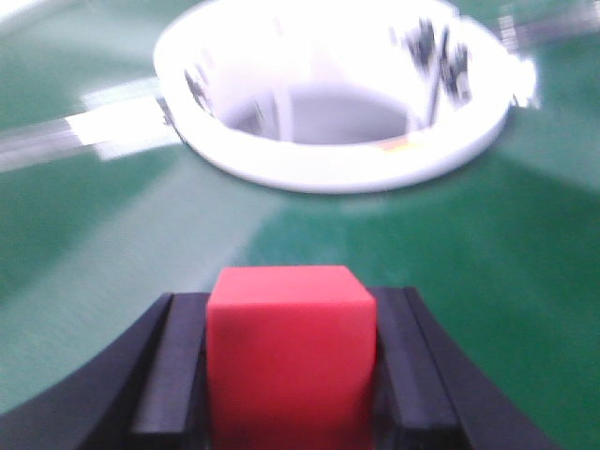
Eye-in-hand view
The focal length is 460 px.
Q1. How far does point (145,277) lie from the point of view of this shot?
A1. 523 millimeters

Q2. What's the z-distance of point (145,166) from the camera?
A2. 678 millimeters

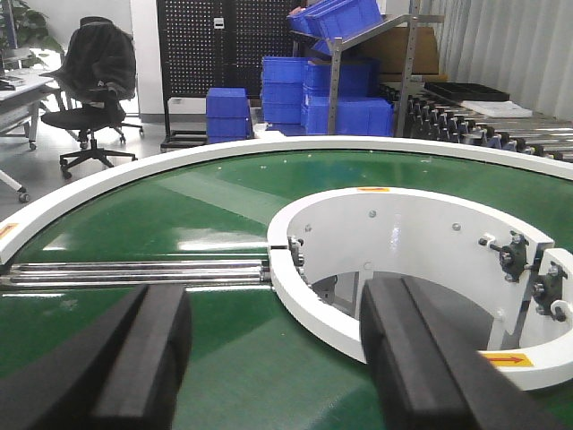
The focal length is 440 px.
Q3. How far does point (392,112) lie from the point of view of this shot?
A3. 2459 millimeters

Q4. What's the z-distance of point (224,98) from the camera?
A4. 3616 millimeters

